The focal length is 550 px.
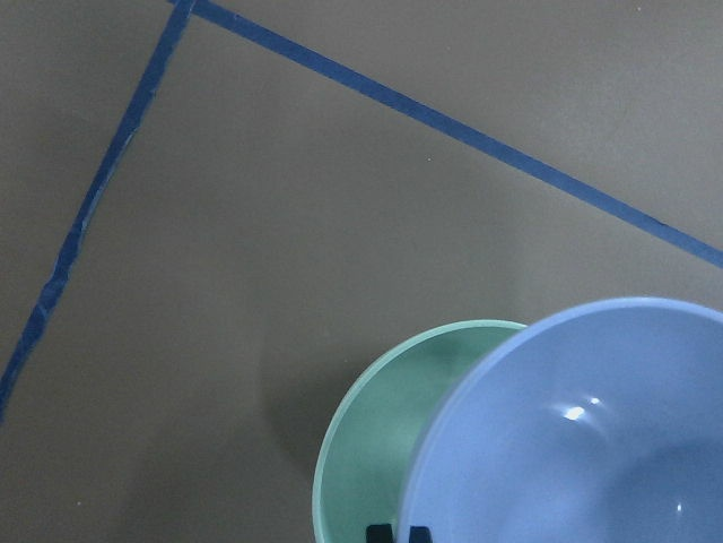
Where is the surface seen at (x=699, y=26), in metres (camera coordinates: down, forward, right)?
(-0.136, 0.305, 0.161)

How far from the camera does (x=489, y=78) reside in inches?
11.09

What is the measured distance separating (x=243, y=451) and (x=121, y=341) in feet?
0.248

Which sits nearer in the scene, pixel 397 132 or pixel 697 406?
pixel 697 406

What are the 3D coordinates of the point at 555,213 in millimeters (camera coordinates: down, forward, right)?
(-30, 285, 74)

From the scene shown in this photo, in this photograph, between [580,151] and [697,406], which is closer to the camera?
[697,406]

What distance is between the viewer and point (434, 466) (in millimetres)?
169

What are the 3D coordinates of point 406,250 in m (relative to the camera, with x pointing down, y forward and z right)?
(-0.010, 0.270, -0.002)

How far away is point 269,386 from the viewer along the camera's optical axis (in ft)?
0.853

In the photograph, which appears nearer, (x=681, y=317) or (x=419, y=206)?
(x=681, y=317)

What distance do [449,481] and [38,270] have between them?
0.204 metres

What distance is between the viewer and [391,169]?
0.884 ft

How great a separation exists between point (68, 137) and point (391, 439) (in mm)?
200

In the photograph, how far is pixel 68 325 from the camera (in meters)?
0.249

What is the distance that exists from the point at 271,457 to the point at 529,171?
0.189m

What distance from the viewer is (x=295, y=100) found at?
26.3 cm

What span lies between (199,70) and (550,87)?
0.174 m

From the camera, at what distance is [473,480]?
6.99 inches

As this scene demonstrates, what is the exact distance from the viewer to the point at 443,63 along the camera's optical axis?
27.8 cm

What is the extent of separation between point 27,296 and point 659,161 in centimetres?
31.9

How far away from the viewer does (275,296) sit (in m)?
0.259
